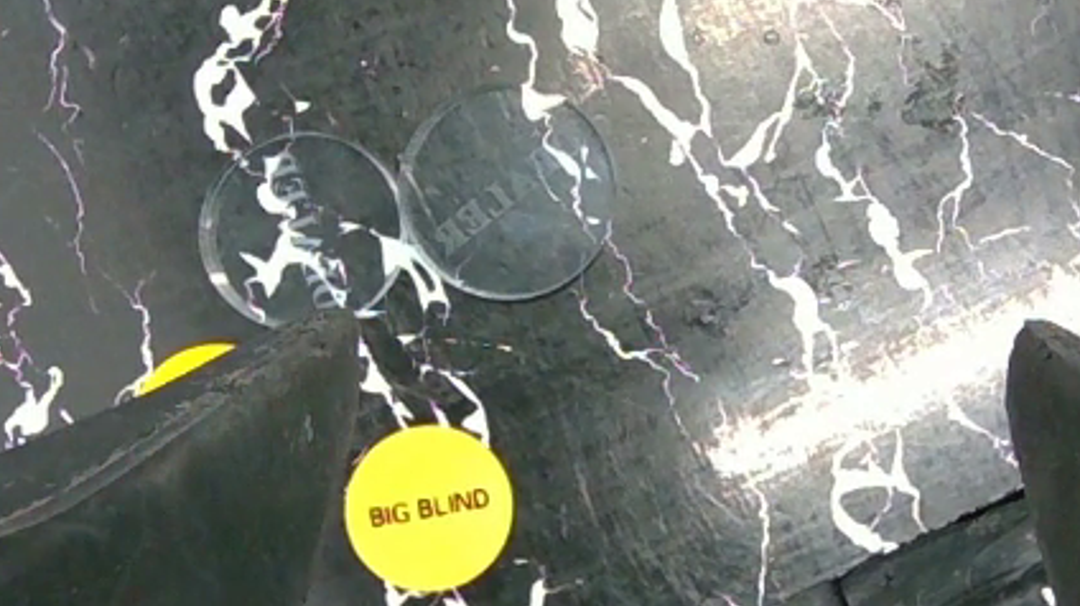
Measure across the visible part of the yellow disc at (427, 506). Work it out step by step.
Real span ≈ 4.8 cm
Edges: (427, 426), (427, 591)
Span in pixels = 591 - 426 = 165 px
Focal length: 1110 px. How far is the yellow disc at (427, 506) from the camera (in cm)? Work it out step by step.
Distance from the camera = focal length × real span / span in pixels = 1110 × 4.8 / 165 = 32.3 cm
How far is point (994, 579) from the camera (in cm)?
34.6
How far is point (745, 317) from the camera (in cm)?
33.1
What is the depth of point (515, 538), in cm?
32.4
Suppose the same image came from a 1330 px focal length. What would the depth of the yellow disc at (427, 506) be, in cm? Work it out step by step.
Distance from the camera = focal length × real span / span in pixels = 1330 × 4.8 / 165 = 38.7 cm
